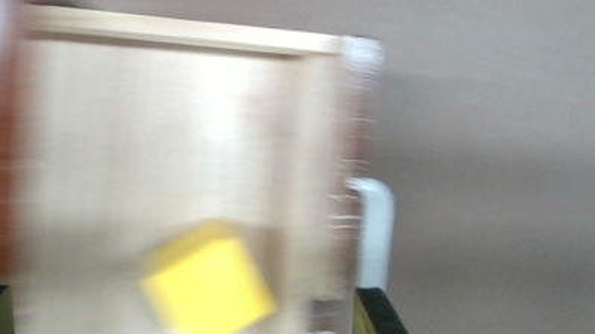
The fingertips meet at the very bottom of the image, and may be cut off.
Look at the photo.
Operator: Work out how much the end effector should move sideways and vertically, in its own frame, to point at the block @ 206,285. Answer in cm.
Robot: Right by 0.3 centimetres, down by 4.7 centimetres.
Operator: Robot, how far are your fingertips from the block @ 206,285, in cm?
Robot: 14.2 centimetres.
